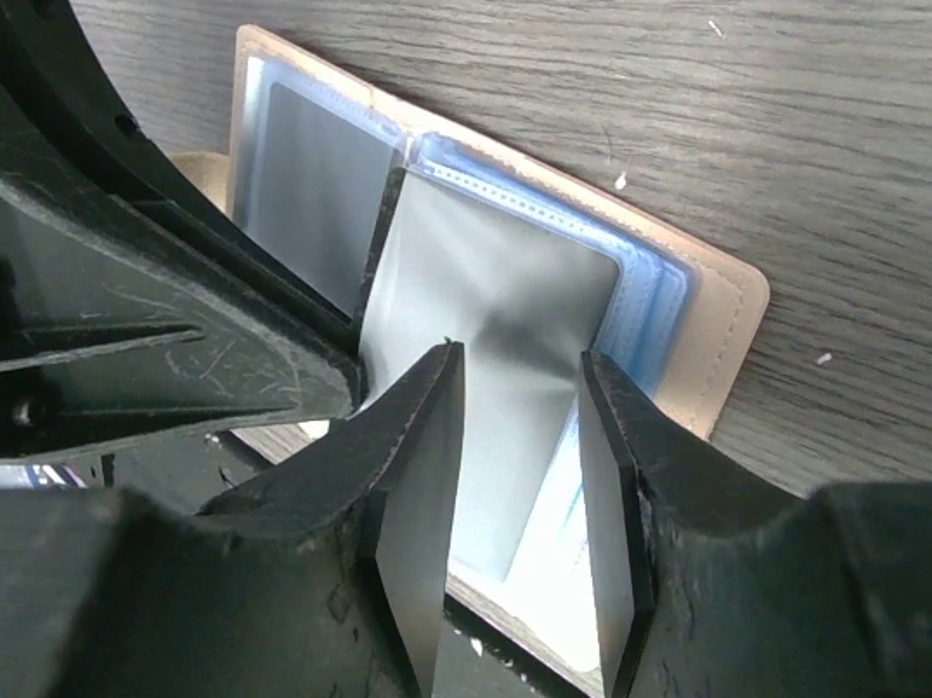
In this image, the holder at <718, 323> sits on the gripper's right.
